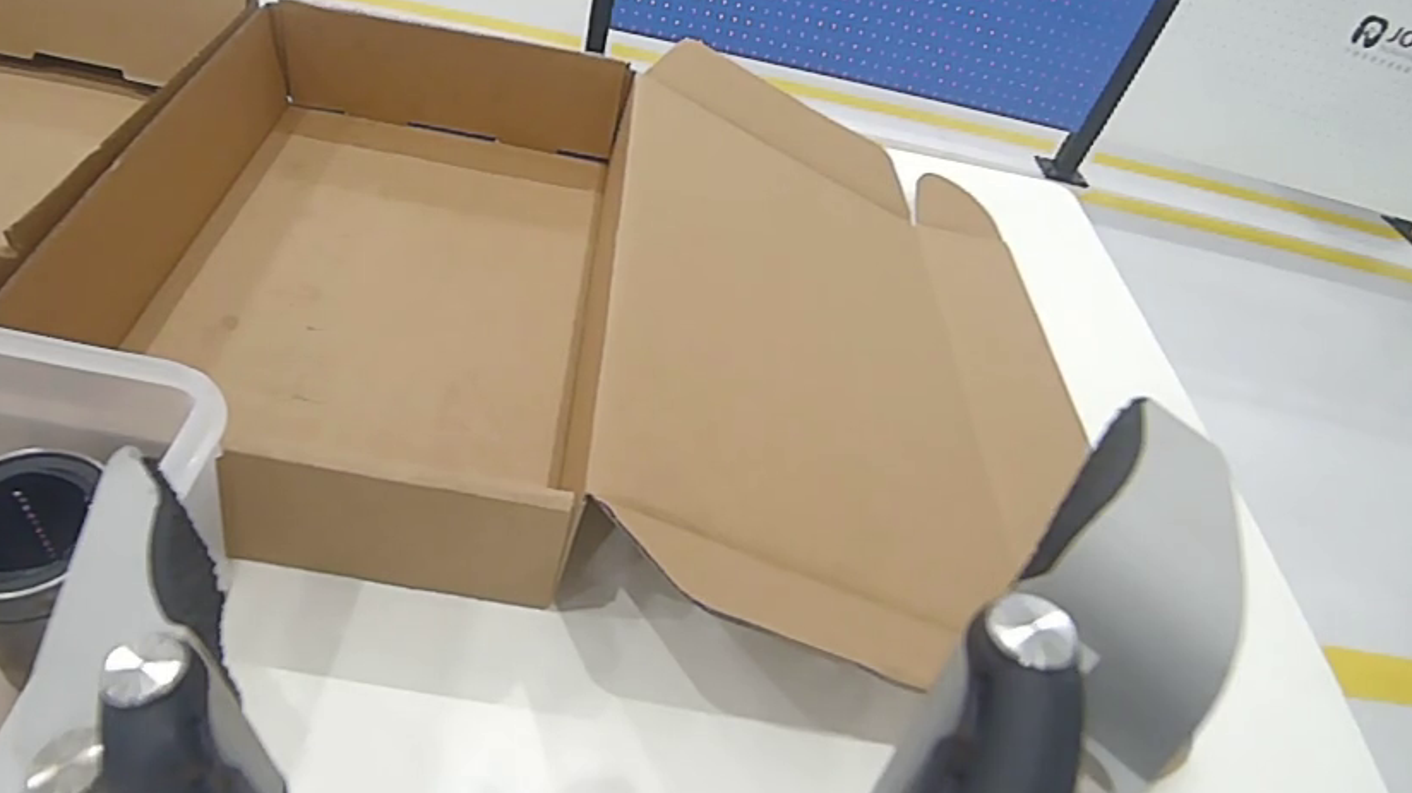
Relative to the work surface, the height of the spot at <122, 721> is 0.197 metres.
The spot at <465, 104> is 0.023 metres above the work surface.
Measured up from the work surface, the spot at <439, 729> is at 0.000 metres.
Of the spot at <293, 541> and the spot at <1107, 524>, the spot at <293, 541> is lower.
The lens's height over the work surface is 0.277 metres.
